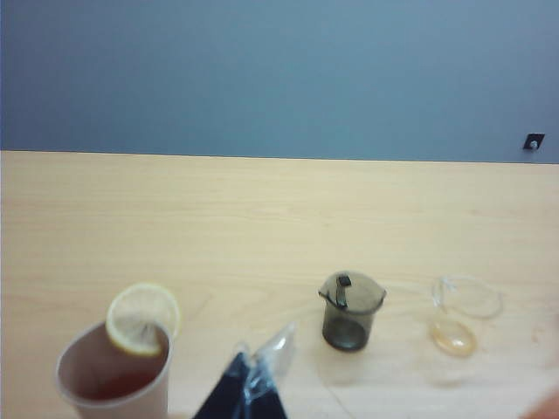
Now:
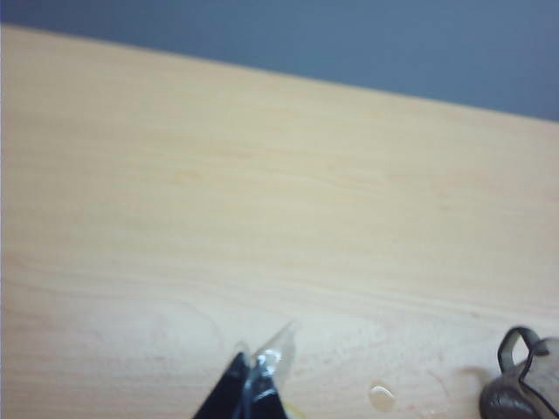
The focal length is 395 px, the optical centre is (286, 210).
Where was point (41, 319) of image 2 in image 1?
[57, 304]
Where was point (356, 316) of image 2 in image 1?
[251, 289]
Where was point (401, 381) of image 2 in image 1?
[273, 318]
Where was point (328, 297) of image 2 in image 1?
[234, 281]
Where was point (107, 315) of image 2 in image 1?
[95, 300]
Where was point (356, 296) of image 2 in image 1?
[253, 279]
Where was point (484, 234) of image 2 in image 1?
[352, 238]
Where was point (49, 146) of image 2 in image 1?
[63, 220]
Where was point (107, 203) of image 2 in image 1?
[98, 246]
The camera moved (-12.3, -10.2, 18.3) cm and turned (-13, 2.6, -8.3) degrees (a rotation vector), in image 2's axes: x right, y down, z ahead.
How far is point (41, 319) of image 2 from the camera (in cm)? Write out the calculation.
Match in image 1: (57, 304)
Lens distortion: small
With the camera's turn undone = (57, 304) rotated by (13, -2.6, 8.3) degrees = (32, 179)
Disparity in y = 179 - 319 = -140 px
Pixels from centre = 179 - 210 = -31 px
Depth = (focal length · move down - pixels from centre · move ahead) / disparity = (395 · (-10.2) - (-31) · 18.3) / (-140) = (-4029 - (-567.3)) / (-140) = -3461.7 / (-140) = 24.7 cm
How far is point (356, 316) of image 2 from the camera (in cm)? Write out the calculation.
Match in image 1: (251, 289)
Lens distortion: small
With the camera's turn undone = (251, 289) rotated by (13, -2.6, 8.3) degrees = (229, 192)
Disparity in x = 229 - 356 = -127 px
Pixels from centre = 229 - 286 = -57 px
Depth = (focal length · move right - pixels from centre · move ahead) / disparity = (395 · (-12.3) - (-57) · 18.3) / (-127) = (-4858.5 - (-1043.1)) / (-127) = -3815.4 / (-127) = 30.0 cm
